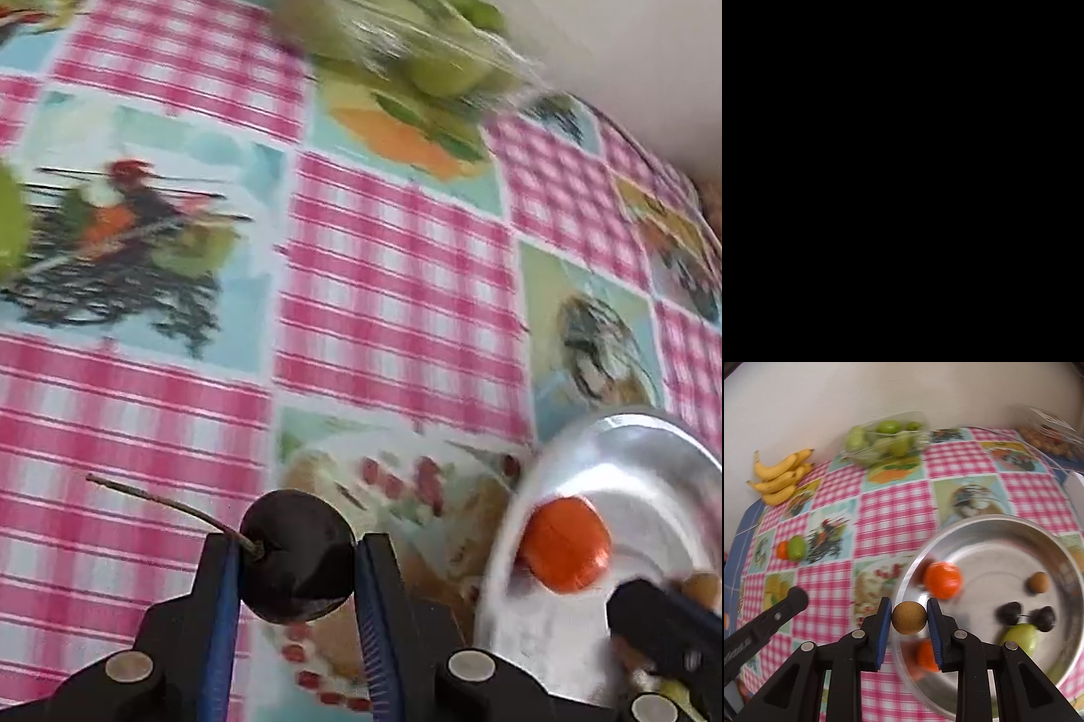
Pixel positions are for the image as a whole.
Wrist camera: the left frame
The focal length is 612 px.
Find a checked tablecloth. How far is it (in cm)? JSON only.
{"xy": [54, 409], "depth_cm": 19.3}
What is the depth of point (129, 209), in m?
0.232
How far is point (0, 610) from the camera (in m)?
0.163
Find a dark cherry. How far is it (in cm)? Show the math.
Location: (300, 557)
Endpoints: (295, 623), (299, 491)
Apparent size = sqrt((299 - 295)^2 + (623 - 491)^2) = 132 px
Real size ≈ 2.7 cm
Depth = focal length * real size / apparent size = 612 * 2.7 / 132 = 12.5 cm
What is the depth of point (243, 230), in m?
0.247
